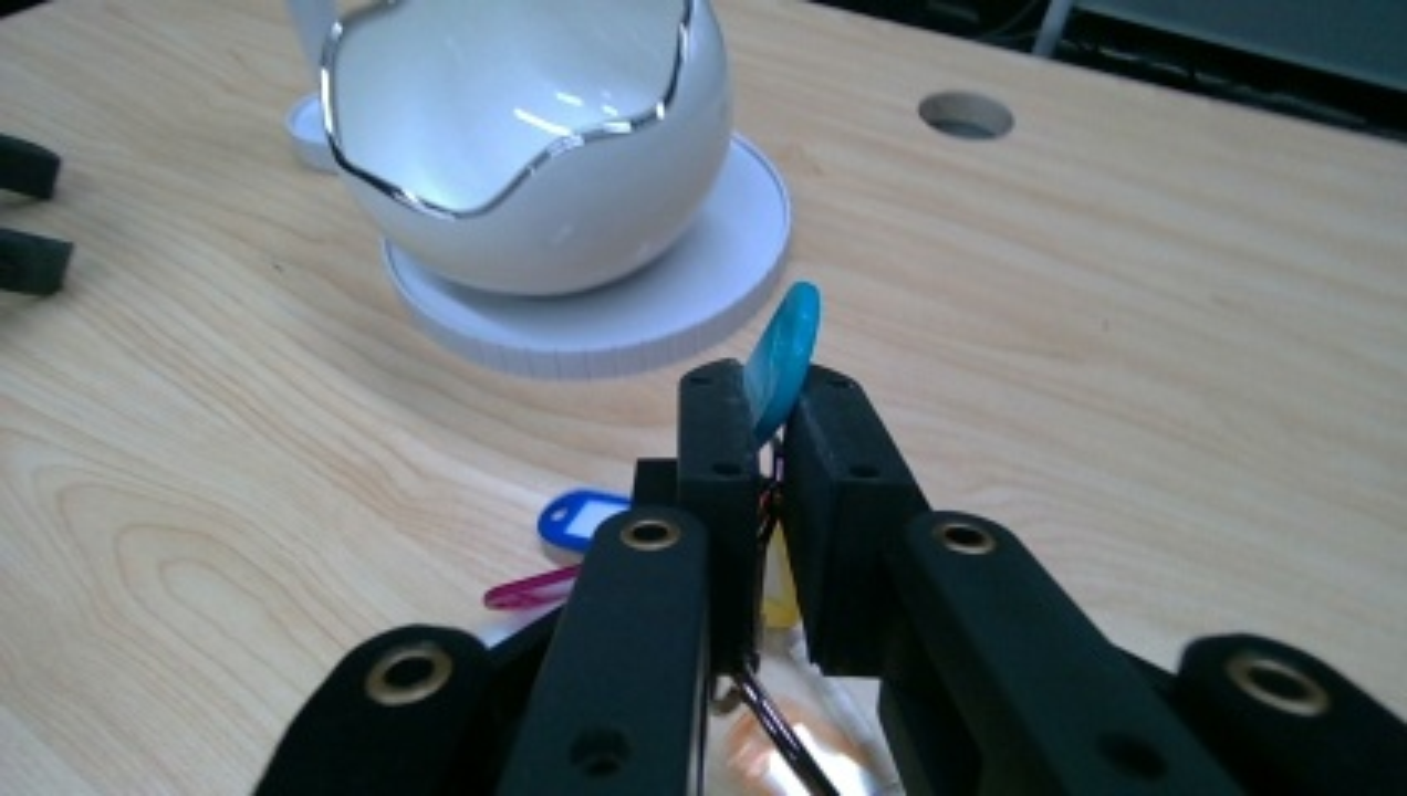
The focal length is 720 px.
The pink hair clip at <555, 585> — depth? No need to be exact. 202 mm
